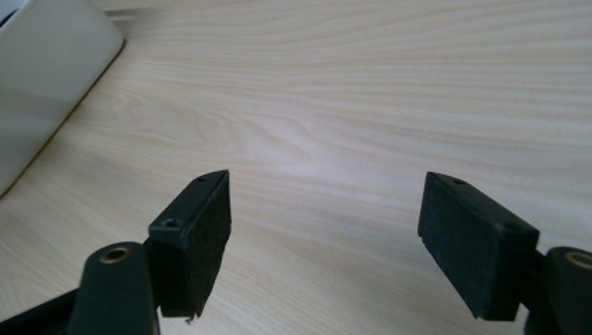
### Is pixel (18, 258) nearer the camera than pixel (369, 303) is?
No

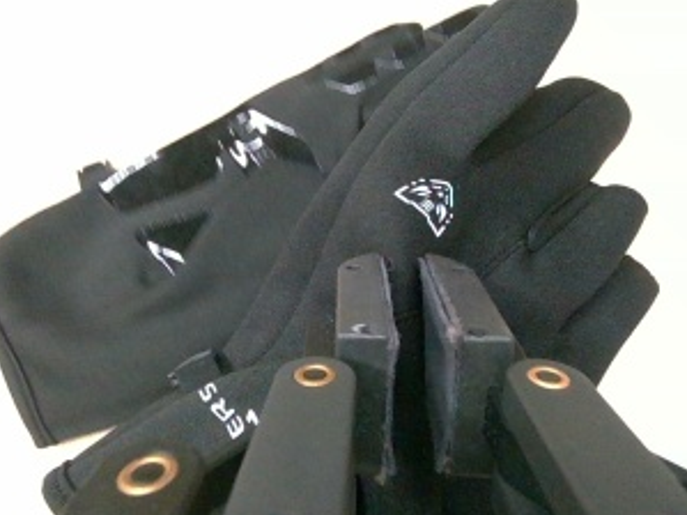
### Is pixel (35, 77) nearer the camera than pixel (446, 451) is?
No

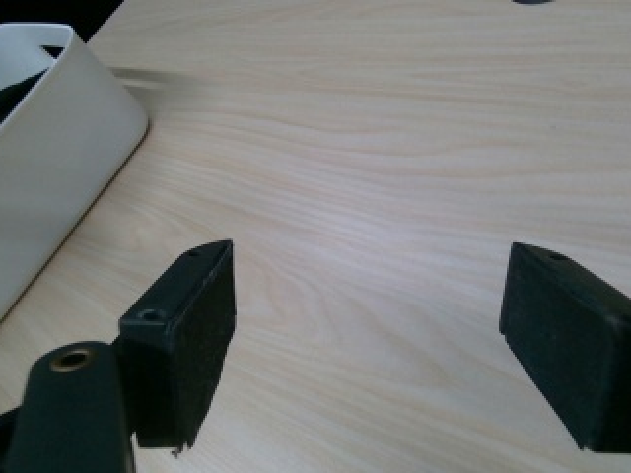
### Is pixel (269, 207) nearer the camera than pixel (265, 85) is?
Yes

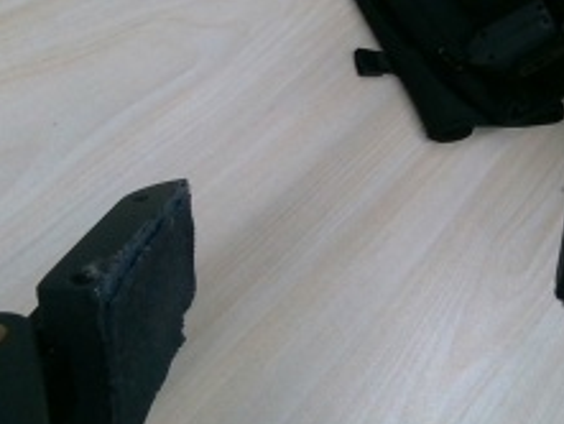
### Is pixel (366, 11) nearer the camera than pixel (218, 149) is?
No

